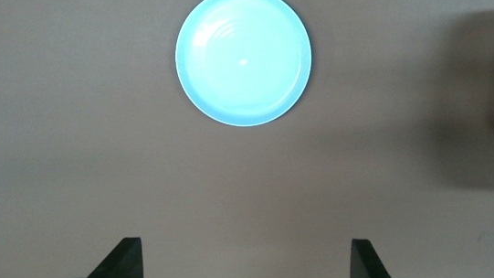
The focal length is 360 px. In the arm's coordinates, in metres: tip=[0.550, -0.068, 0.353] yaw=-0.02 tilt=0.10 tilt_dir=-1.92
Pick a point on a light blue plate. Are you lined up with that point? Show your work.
Light blue plate: at (244, 57)
Spot straight below the gripper: (269, 123)
Offset right in the image: about -0.032 m
Offset up in the image: about 0.095 m
Image right, in the arm's axes = (cos(yaw), sin(yaw)) = (cos(-0.02), sin(-0.02)) = (1.000, -0.020)
Image up, in the arm's axes = (-sin(yaw), cos(yaw)) = (0.020, 1.000)
Move = offset right * image right + offset up * image up = -0.032 * (1.000, -0.020) + 0.095 * (0.020, 1.000) = (-0.030, 0.096) m
Target = tip + move = (0.550, -0.068) + (-0.030, 0.096) = (0.520, 0.028) m
Distance to move = sqrt((-0.030)^2 + 0.096^2) = 0.101 m
Lined up (within 0.02 m)? 0.101 >= 0.02, so no
